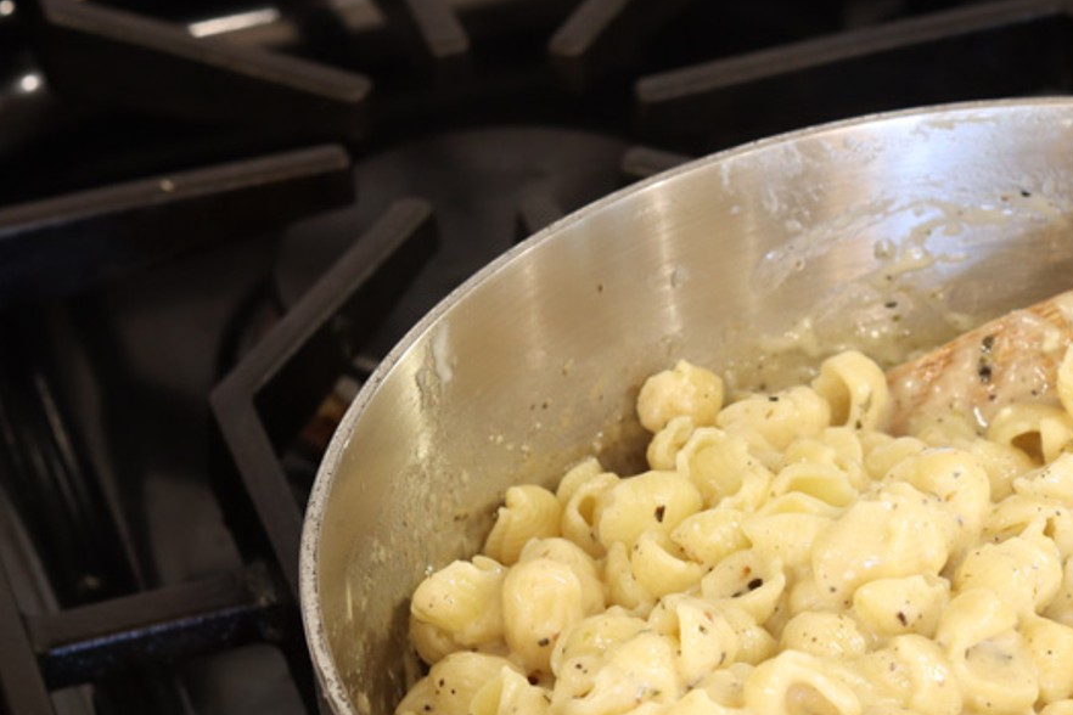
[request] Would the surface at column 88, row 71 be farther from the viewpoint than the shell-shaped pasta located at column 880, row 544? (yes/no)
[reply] yes
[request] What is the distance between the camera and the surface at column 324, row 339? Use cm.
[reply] 55.2
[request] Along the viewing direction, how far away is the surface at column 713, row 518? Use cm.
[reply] 50.8
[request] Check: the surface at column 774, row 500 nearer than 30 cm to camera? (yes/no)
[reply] no
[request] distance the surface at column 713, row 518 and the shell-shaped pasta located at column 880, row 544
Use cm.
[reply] 3.0
